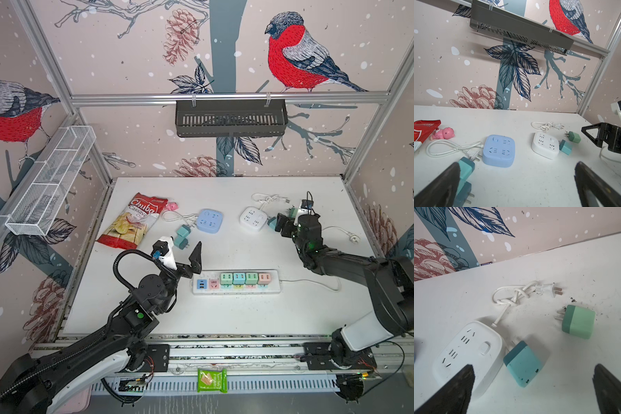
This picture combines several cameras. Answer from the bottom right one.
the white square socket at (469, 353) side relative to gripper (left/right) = left
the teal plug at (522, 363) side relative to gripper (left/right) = left
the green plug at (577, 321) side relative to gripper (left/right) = right
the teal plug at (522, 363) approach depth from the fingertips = 2.5 inches
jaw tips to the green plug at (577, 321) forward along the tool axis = 4.1 inches
